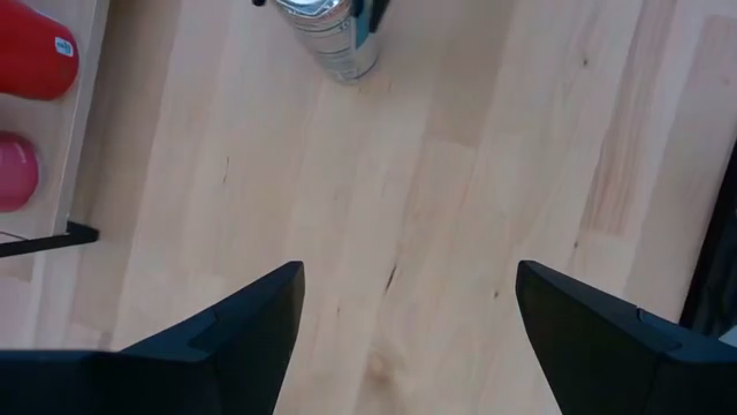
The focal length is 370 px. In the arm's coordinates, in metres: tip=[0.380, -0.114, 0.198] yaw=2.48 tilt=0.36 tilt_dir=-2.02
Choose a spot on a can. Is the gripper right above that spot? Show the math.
Can: at (331, 23)
Spot straight below the gripper: (405, 235)
Offset right in the image ≈ -0.038 m
Offset up in the image ≈ 0.116 m
Image right, in the arm's axes = (cos(yaw), sin(yaw)) = (cos(2.48), sin(2.48)) = (-0.789, 0.614)
Image up, in the arm's axes = (-sin(yaw), cos(yaw)) = (-0.614, -0.789)
Move = offset right × image right + offset up × image up = -0.038 × (-0.789, 0.614) + 0.116 × (-0.614, -0.789) = (-0.041, -0.115) m
New position = tip + move = (0.380, -0.114) + (-0.041, -0.115) = (0.339, -0.229) m
Length of the move = √((-0.041)² + (-0.115)²) = 0.122 m
Lined up (within 0.02 m)? 0.122 ≥ 0.02, so no
